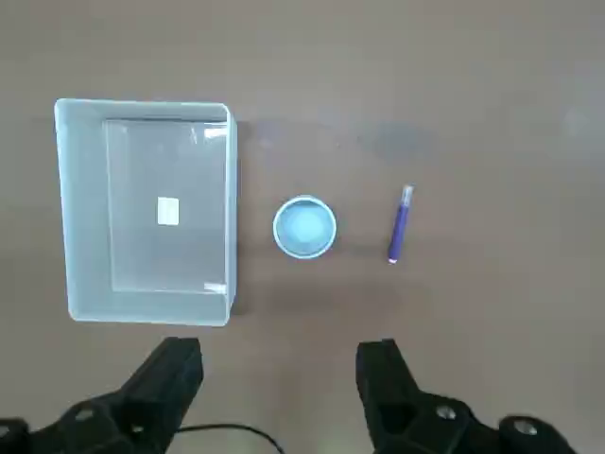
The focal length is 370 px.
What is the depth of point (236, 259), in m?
0.634
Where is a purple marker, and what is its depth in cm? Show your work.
Pixel: (406, 198)
Opposite edges: (391, 263), (409, 186)
Size in pixels = √((409 − 391)² + (263 − 186)²) = 79 px
Real size ≈ 13.4 cm
Distance from the camera = focal length × real size ÷ size in pixels = 370 × 13.4 ÷ 79 = 62.8 cm
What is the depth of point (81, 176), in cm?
54.7
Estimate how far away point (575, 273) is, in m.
0.639
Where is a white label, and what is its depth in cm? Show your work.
Pixel: (166, 203)
Opposite edges: (167, 198), (167, 224)
Size in pixels = 224 − 198 = 26 px
Real size ≈ 4.5 cm
Distance from the camera = focal length × real size ÷ size in pixels = 370 × 4.5 ÷ 26 = 64.0 cm
